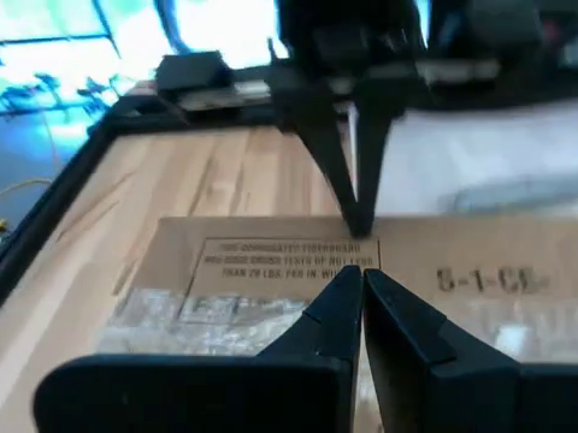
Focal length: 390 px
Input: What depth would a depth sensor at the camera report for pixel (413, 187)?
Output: 39.8 cm
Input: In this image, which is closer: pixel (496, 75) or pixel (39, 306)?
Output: pixel (496, 75)
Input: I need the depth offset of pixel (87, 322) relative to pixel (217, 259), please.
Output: 13.6 cm
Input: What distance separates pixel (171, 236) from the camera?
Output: 22.5 cm
